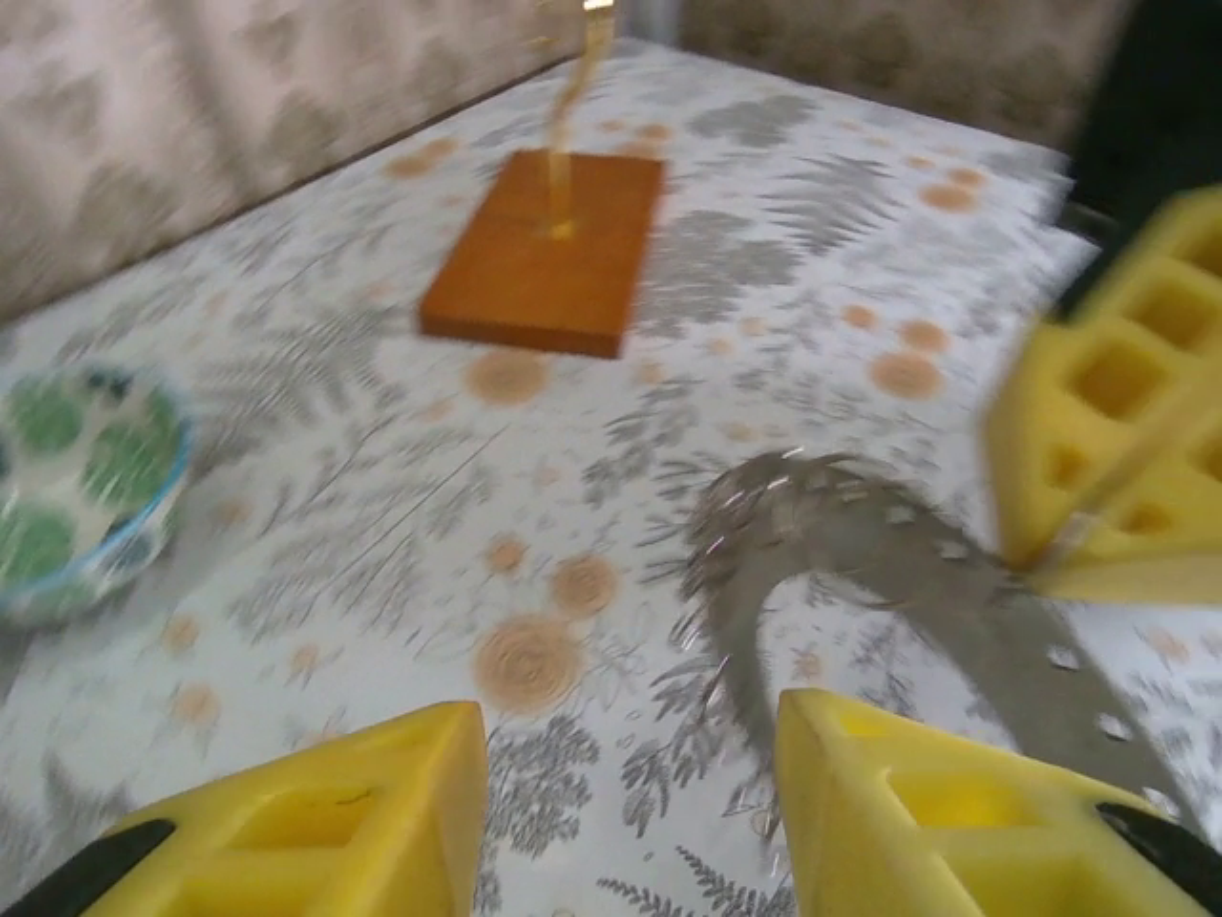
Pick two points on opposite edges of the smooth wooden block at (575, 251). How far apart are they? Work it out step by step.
Physical span ~ 11.7 cm
Opposite edges: (462, 236), (641, 261)
Span in the image = sqrt((641 - 462)**2 + (261 - 236)**2) = 181 px
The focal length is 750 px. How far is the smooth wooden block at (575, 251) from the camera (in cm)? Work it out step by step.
Depth = focal length * physical span / span in the image = 750 * 11.7 / 181 = 48.5 cm
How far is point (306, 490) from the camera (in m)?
0.354
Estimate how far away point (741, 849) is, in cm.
24.8
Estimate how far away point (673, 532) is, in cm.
33.8
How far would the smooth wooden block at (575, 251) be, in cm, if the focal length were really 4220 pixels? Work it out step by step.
Depth = focal length * physical span / span in the image = 4220 * 11.7 / 181 = 272.8 cm
